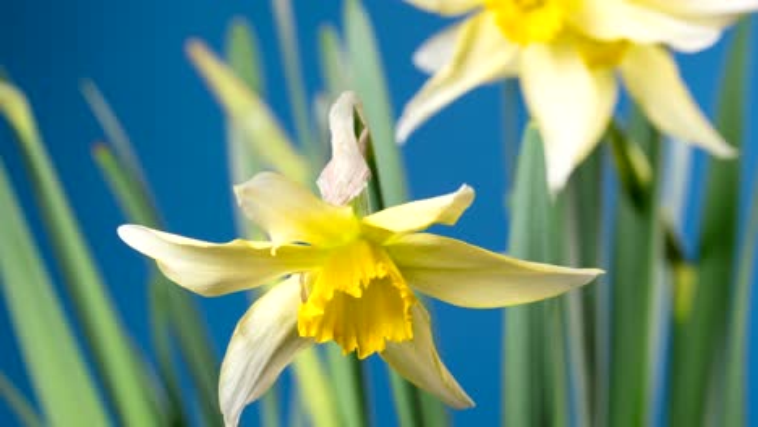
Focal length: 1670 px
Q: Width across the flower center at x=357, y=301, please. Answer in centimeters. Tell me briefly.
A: That'd be about 2.1 cm.
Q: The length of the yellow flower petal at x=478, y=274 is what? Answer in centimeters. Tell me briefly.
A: Maybe 3.7 cm.
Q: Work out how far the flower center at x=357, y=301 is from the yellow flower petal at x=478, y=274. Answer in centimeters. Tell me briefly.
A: Somewhere around 2.8 cm.
